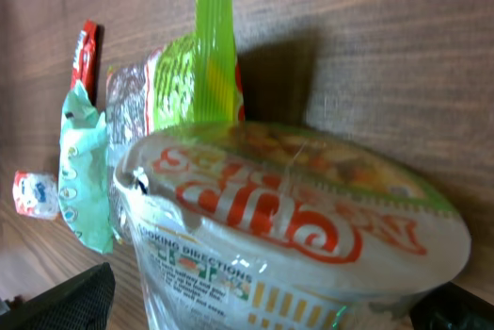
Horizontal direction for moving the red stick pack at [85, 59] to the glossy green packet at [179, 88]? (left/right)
right

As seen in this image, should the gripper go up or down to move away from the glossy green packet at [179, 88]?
down

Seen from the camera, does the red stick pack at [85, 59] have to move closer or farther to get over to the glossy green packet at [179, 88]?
closer

